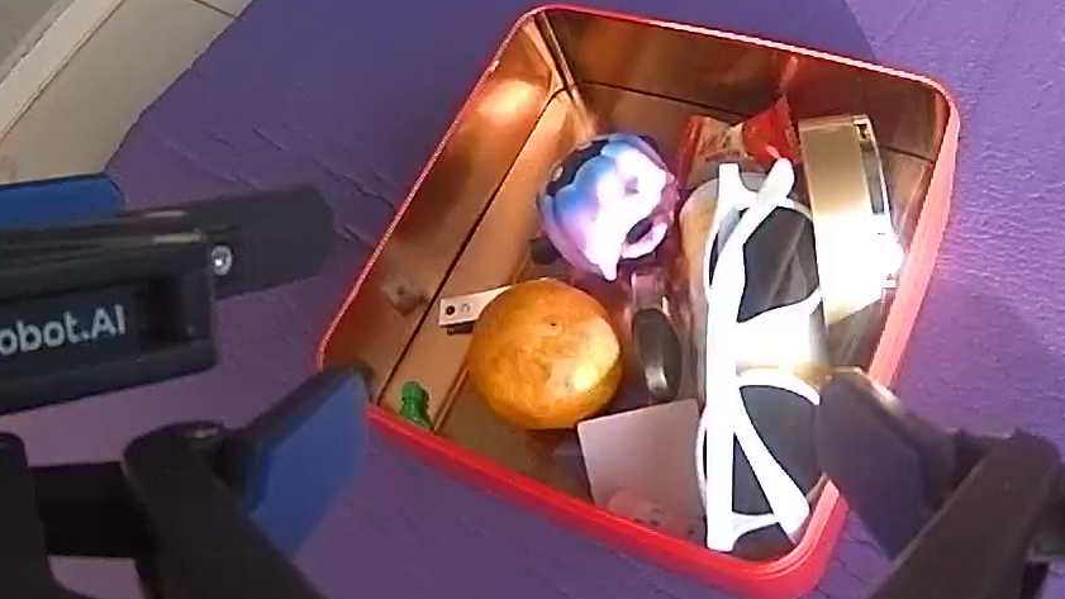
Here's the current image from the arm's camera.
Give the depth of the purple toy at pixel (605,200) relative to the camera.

34.3 centimeters.

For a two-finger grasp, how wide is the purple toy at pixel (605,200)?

5.0 centimeters.

